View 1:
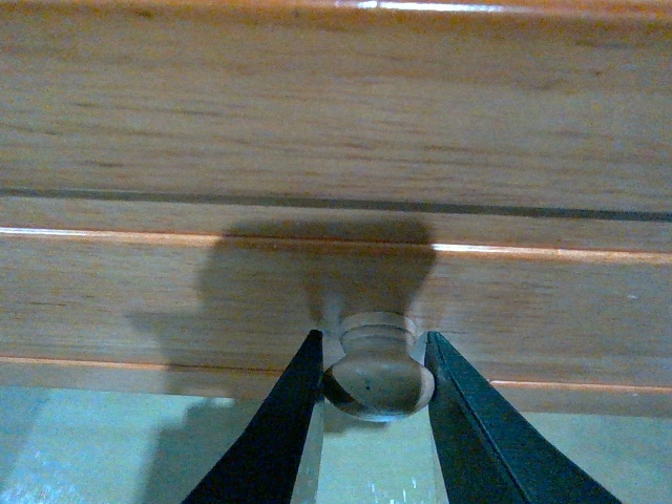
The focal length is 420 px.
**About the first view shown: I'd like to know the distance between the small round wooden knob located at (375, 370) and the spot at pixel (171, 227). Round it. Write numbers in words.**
Five centimetres.

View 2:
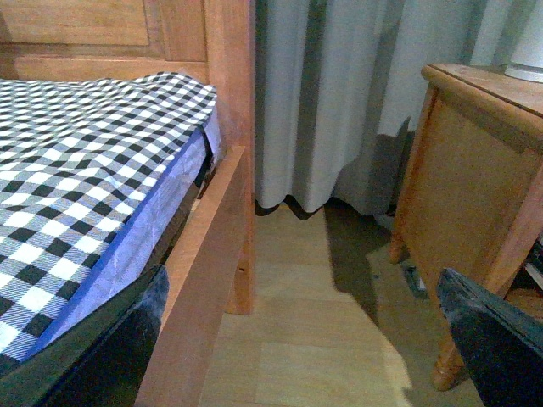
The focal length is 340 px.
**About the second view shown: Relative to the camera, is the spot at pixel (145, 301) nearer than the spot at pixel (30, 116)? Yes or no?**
Yes.

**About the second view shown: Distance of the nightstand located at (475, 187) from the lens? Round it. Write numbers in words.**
Fifty-one centimetres.

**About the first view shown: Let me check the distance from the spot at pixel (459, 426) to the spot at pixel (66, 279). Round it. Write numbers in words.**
Eight centimetres.

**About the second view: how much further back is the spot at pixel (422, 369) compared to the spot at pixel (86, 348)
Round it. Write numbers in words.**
Fifty-seven centimetres.

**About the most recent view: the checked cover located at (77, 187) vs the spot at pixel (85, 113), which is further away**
The spot at pixel (85, 113).

